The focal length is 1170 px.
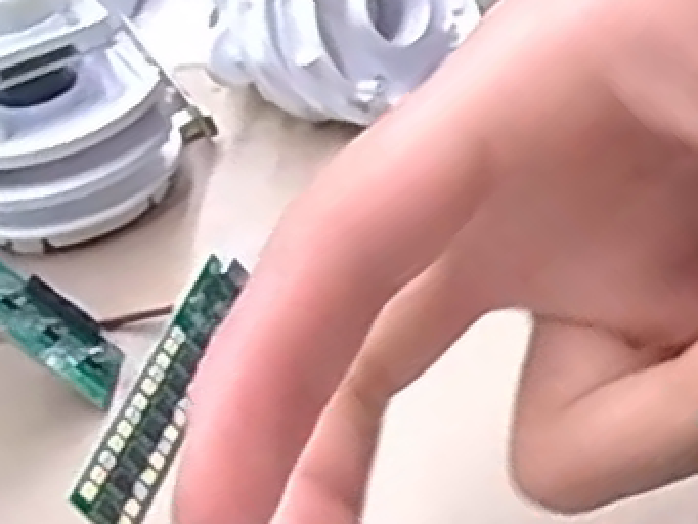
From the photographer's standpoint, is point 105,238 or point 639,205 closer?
point 639,205

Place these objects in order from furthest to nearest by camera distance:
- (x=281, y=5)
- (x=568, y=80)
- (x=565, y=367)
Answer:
(x=281, y=5), (x=565, y=367), (x=568, y=80)

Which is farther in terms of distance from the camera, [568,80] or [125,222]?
[125,222]

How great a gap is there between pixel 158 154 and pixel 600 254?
0.191 meters

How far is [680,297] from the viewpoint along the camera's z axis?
176 mm

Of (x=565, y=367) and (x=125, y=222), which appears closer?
(x=565, y=367)

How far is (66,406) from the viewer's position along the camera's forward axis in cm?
28.0

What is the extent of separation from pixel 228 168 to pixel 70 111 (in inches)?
2.08

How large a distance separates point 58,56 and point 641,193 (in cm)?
19.6

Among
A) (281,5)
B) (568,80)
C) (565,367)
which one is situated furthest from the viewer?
(281,5)

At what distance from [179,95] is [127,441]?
15.5cm

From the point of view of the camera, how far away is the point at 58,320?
27.9cm

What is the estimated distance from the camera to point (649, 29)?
0.147 meters

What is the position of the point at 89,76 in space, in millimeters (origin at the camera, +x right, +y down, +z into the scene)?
(-72, -52, 325)

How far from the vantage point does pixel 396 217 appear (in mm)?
143

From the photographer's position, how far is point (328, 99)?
1.129 ft

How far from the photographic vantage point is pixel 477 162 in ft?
0.480

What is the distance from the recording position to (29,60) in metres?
0.310

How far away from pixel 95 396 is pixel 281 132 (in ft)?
0.414

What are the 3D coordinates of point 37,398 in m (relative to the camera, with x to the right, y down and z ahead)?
(-0.075, 0.033, 0.283)

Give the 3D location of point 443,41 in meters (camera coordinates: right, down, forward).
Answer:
(0.030, -0.070, 0.367)

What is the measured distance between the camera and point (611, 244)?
168 mm
